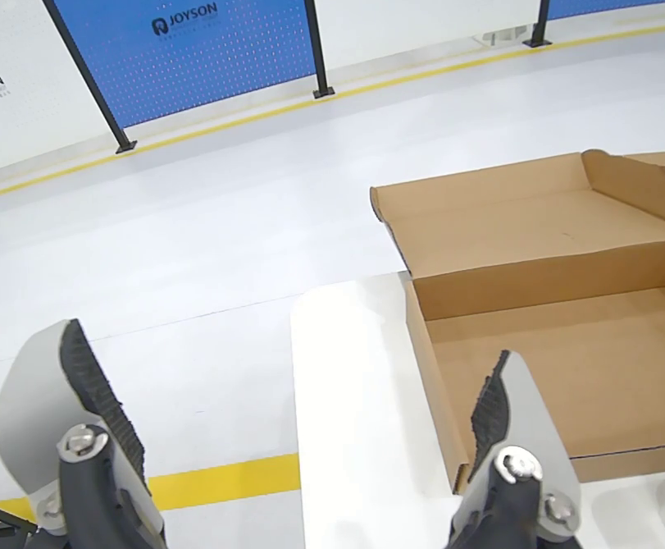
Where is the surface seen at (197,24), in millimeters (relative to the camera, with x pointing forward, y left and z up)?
(2609, 857, 1581)

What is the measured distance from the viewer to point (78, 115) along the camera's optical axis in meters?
2.772

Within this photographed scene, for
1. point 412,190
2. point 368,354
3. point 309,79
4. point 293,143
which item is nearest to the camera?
point 368,354

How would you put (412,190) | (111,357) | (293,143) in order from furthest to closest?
(293,143)
(111,357)
(412,190)

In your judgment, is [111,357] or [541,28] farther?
[541,28]

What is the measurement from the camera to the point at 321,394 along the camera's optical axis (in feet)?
1.384

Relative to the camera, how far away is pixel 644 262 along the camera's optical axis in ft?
1.486

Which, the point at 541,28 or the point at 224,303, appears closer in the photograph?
the point at 224,303

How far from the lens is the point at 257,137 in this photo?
266.0 centimetres

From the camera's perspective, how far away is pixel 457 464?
0.283m

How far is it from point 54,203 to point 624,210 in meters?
2.928

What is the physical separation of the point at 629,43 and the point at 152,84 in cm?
309.0

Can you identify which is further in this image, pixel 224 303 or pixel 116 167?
pixel 116 167

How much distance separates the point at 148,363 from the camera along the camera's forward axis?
4.411 feet

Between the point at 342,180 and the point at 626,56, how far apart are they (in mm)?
1925

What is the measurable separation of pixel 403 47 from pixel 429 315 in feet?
9.206

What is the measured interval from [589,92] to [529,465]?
2739 mm

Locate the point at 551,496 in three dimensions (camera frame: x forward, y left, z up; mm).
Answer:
(82, -48, -48)

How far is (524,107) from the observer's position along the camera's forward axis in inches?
89.14

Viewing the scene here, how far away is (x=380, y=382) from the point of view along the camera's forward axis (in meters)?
0.428

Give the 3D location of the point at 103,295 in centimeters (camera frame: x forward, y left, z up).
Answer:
(166.8, 102.1, -8.2)

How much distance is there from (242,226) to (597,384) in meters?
1.715

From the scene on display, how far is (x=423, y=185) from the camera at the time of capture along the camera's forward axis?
2.036 ft
